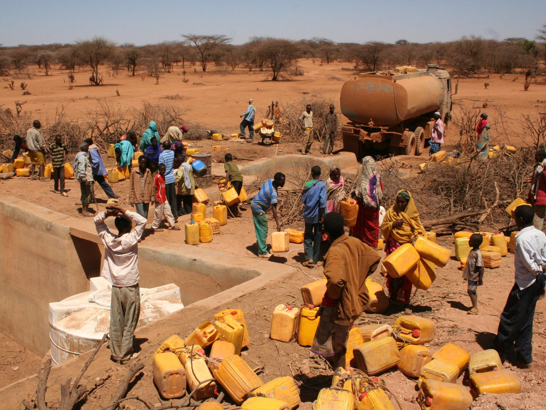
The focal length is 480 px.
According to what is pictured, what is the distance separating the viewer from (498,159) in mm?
10576

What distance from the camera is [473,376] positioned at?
4001mm

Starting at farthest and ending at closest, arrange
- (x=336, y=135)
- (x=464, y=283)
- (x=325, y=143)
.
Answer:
(x=336, y=135)
(x=325, y=143)
(x=464, y=283)

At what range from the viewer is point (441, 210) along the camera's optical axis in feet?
30.6

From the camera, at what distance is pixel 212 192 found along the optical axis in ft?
36.5

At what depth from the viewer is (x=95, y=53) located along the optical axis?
1544 inches

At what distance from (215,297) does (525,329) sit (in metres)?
3.34

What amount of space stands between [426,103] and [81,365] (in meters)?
12.8

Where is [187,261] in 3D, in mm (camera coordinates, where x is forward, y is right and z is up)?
(7142, -1264, -842)

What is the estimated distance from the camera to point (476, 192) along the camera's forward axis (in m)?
9.47

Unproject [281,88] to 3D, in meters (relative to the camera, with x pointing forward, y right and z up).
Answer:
(33.55, 0.62, 8.06)

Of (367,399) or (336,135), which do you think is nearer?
(367,399)

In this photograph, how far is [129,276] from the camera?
14.9 feet

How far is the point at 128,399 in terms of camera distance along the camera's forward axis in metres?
4.06

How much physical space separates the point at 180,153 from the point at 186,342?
230 inches

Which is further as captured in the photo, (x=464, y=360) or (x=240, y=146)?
(x=240, y=146)

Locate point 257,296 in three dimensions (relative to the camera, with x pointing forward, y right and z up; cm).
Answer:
(581, -19, -110)

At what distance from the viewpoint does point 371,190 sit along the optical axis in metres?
6.65

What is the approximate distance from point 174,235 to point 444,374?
5.96 metres

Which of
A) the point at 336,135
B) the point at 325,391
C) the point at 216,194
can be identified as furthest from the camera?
the point at 336,135

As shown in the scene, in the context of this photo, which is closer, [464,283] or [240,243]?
[464,283]

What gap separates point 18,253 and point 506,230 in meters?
9.43

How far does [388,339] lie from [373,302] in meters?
1.11
